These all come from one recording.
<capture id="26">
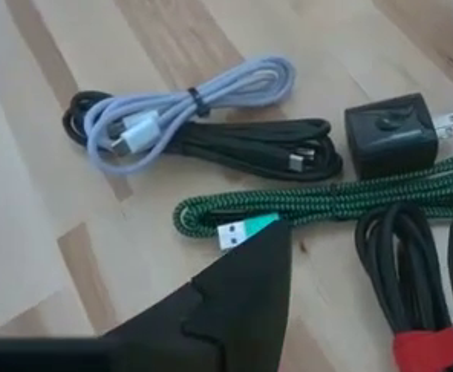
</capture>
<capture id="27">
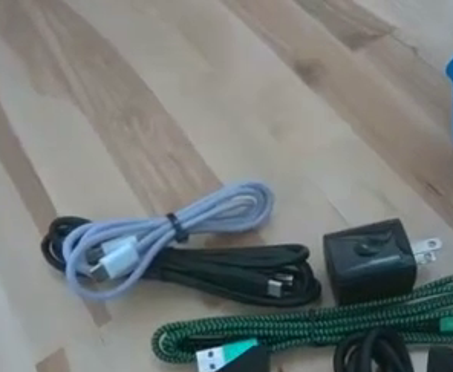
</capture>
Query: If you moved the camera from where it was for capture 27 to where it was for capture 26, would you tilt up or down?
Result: Down.
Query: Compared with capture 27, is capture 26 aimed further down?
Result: Yes.
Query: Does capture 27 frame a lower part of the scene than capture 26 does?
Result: No.
